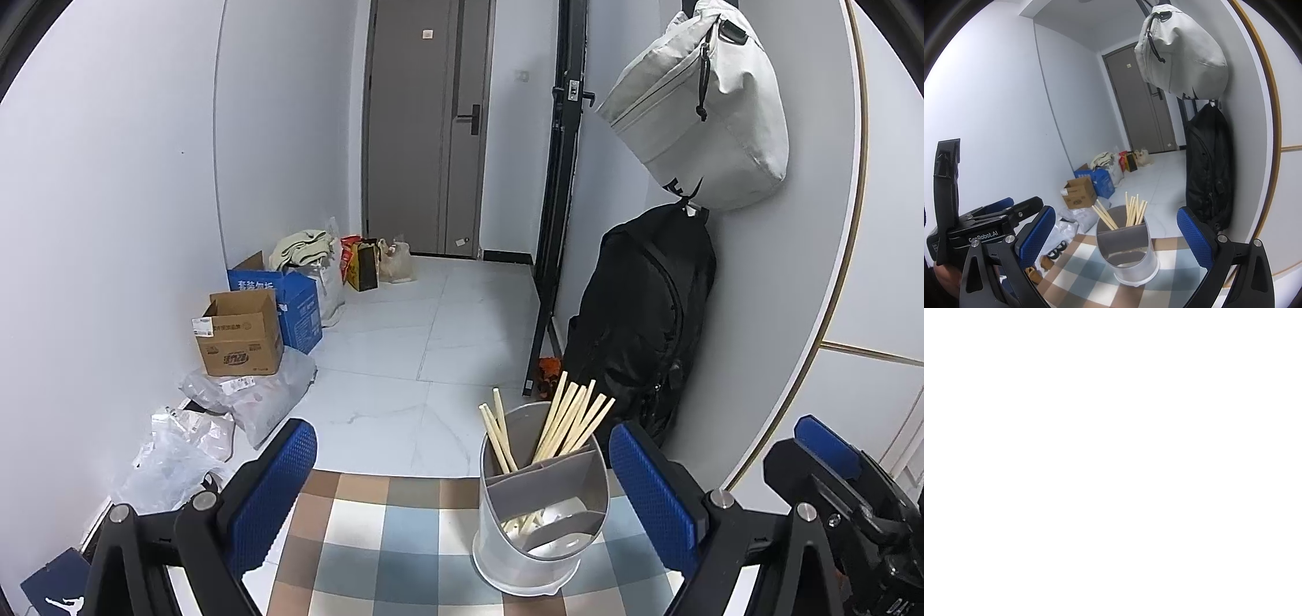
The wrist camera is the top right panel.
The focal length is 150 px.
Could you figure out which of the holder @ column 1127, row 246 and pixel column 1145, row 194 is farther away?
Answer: pixel column 1145, row 194
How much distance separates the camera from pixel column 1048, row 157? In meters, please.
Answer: approximately 1.24 meters
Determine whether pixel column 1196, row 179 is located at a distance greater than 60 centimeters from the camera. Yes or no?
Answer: no
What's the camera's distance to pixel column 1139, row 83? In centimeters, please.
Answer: approximately 220 centimeters
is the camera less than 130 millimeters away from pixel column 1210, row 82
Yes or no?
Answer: no
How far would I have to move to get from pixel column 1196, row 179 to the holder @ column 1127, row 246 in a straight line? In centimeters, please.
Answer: approximately 26 centimeters
